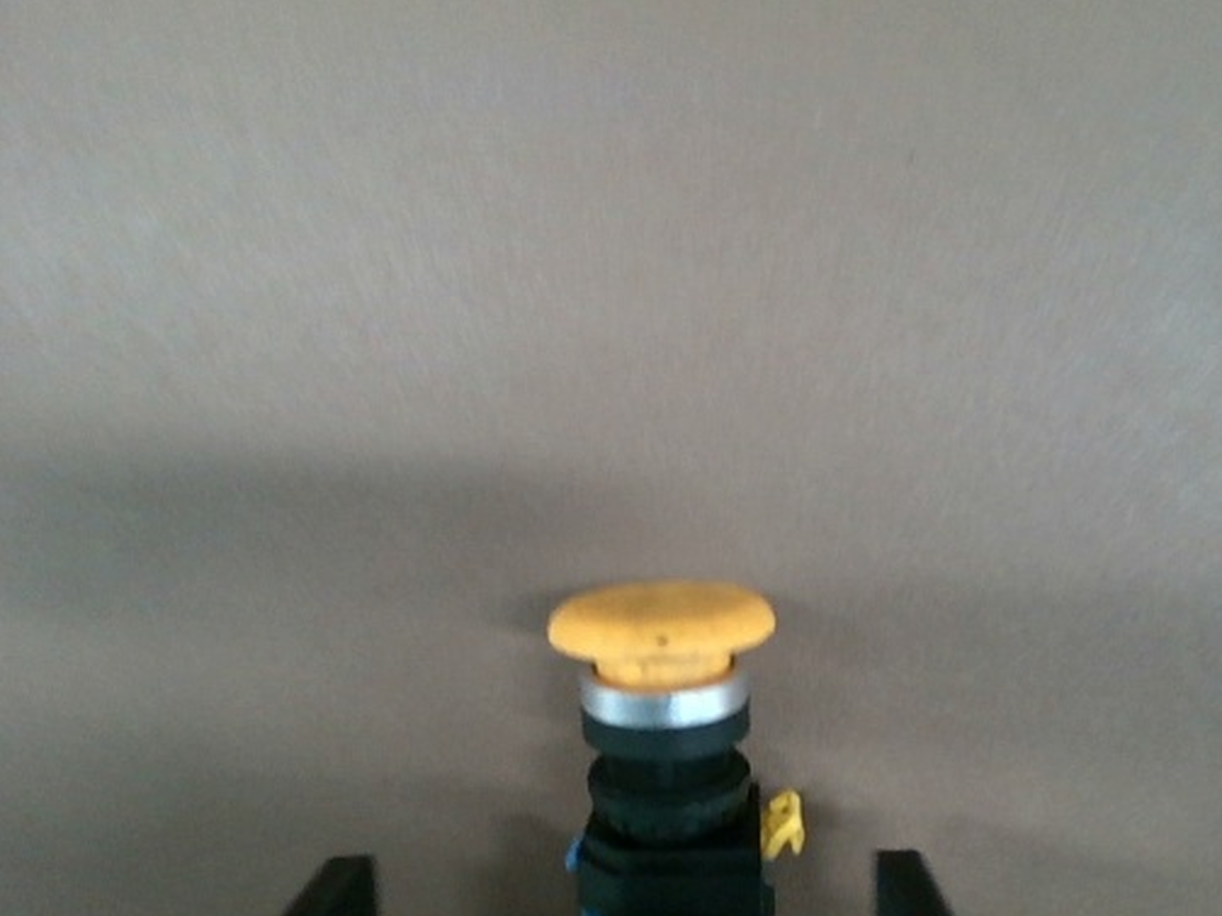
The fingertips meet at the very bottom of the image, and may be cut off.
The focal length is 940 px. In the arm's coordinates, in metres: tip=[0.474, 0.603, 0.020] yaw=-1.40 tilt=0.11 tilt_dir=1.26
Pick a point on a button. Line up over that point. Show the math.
Button: at (664, 822)
Where the gripper would land: (626, 875)
Gap right in the picture ≈ 0.007 m
Gap up in the picture ≈ 0.012 m
Picture right, in the arm's axes = (cos(yaw), sin(yaw)) = (cos(-1.40), sin(-1.40)) = (0.170, -0.985)
Picture up, in the arm's axes = (-sin(yaw), cos(yaw)) = (0.985, 0.170)
Move = gap right · picture right + gap up · picture up = 0.007 · (0.170, -0.985) + 0.012 · (0.985, 0.170) = (0.013, -0.005) m
New position = tip + move = (0.474, 0.603) + (0.013, -0.005) = (0.487, 0.598) m
Distance to move = √(0.013² + (-0.005)²) = 0.014 m
Lined up already (within 0.02 m)? 0.014 < 0.02, so yes
